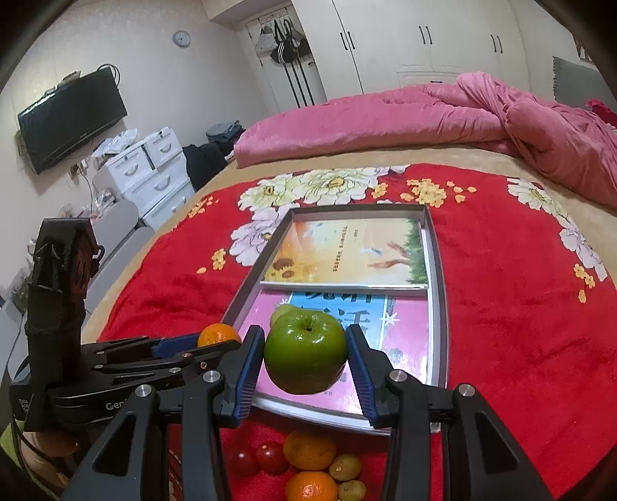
Query: would the green fruit at (x=305, y=352) be more than 2 cm across
Format: JSON
Result: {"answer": true}
Query: What's the distance from my viewpoint to the pink quilt at (x=378, y=120) (centimeters)? Format: JSON
Result: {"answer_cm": 57.7}
Query: How far off is the green fruit at (x=305, y=352) from whoever took this picture (centimeters)? Format: JSON
Result: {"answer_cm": 10.0}
